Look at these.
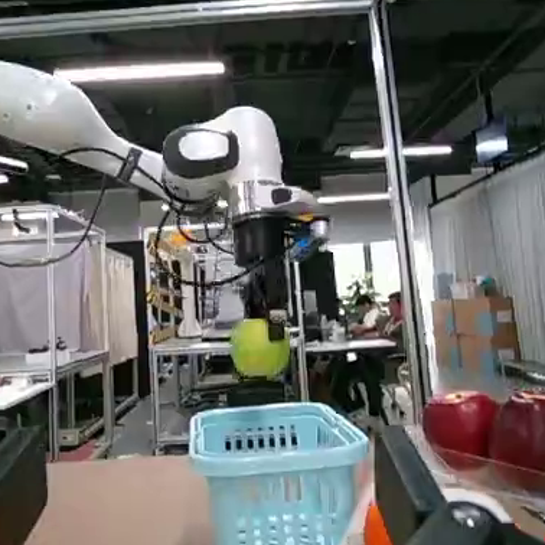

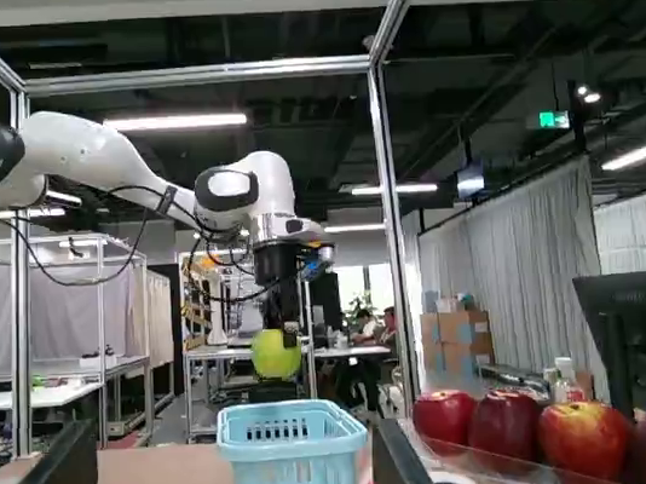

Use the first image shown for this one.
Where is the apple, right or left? right
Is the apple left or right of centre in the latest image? right
